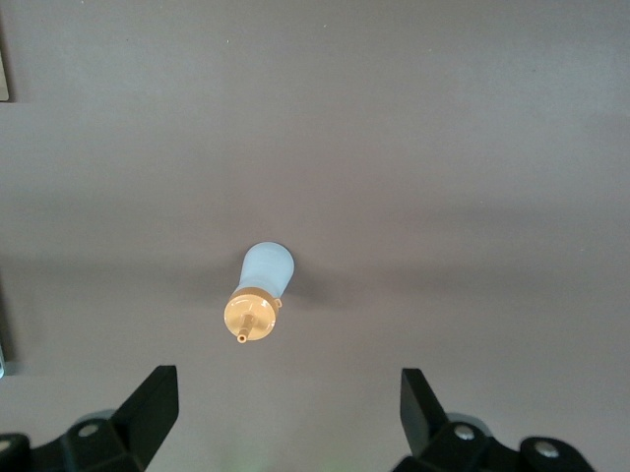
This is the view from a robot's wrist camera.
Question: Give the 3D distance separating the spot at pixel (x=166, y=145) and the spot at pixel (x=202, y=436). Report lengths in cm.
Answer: 46.8cm

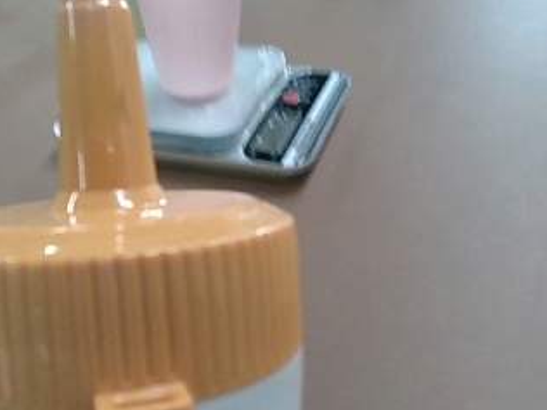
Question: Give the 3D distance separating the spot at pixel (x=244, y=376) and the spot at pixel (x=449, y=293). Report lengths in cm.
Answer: 31.7cm

